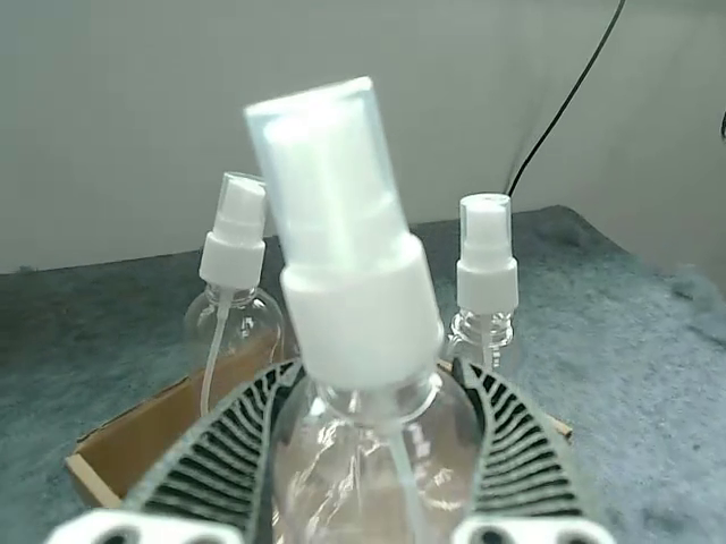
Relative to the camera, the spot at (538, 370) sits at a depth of 13.0 inches.
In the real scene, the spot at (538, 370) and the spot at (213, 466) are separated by 10.9 inches, point to point.
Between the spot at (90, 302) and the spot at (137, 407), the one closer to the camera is the spot at (137, 407).
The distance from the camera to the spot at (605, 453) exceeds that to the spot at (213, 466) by 7.5 inches.
